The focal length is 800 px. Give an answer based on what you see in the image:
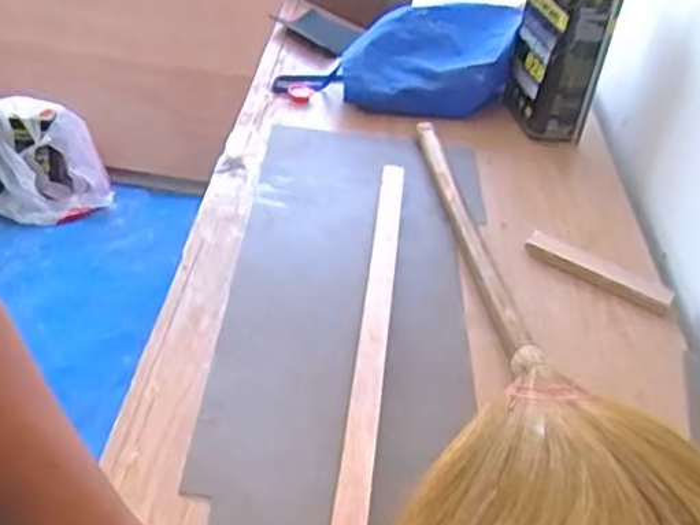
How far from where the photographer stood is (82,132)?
6.882ft

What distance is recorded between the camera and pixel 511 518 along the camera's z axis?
67.6cm

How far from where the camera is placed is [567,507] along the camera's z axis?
689 millimetres

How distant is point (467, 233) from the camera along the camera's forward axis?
1055mm

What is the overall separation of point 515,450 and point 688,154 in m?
0.758

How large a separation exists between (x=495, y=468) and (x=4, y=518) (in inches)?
17.65

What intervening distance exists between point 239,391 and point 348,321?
160 millimetres

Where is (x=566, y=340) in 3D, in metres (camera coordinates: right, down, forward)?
(0.255, 0.092, 0.958)

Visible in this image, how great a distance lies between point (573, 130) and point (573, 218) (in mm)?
225

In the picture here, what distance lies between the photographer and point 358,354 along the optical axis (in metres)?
0.856

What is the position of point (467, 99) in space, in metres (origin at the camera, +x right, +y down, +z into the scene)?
(0.200, -0.279, 1.376)

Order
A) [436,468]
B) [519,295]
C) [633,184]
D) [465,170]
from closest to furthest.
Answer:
[436,468], [519,295], [465,170], [633,184]

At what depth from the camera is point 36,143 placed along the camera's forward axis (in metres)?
2.027

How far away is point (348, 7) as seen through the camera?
1677 millimetres

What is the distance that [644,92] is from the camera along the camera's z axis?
1.347 m

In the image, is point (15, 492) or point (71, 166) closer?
point (15, 492)

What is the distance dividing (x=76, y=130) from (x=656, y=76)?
56.21 inches

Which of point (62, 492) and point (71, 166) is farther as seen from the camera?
point (71, 166)

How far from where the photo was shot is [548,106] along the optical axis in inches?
52.42

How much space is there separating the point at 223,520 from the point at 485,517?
0.726ft

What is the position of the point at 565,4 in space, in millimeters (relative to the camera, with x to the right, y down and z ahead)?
(323, -389, 1222)

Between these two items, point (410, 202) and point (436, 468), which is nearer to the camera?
point (436, 468)

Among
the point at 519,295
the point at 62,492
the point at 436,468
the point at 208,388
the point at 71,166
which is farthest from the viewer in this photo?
the point at 71,166
